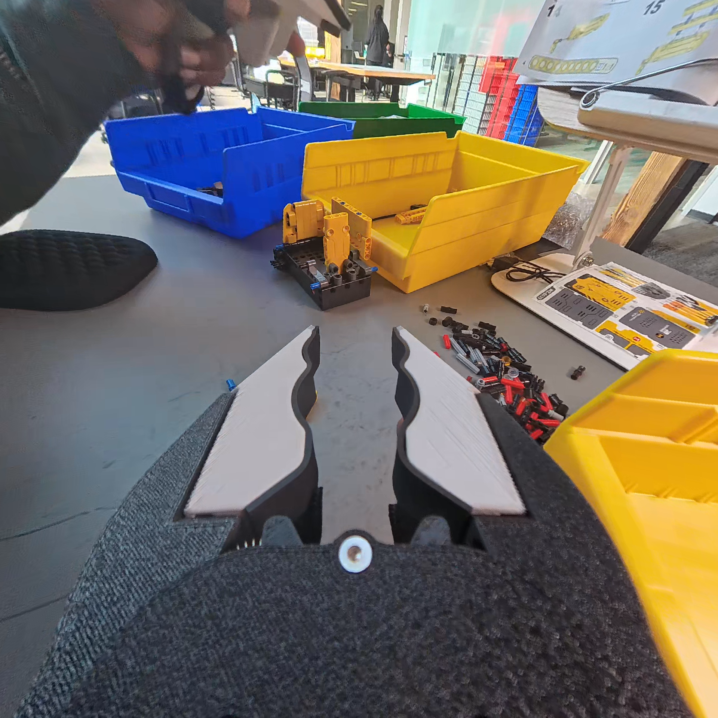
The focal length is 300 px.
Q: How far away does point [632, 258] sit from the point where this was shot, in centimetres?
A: 42.3 centimetres
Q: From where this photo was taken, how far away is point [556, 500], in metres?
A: 0.064 metres
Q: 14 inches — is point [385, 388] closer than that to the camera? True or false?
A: true
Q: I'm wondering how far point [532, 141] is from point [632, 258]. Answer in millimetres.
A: 5101 millimetres
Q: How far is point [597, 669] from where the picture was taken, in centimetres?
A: 4.0 centimetres
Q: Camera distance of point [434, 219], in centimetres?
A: 26.5 centimetres
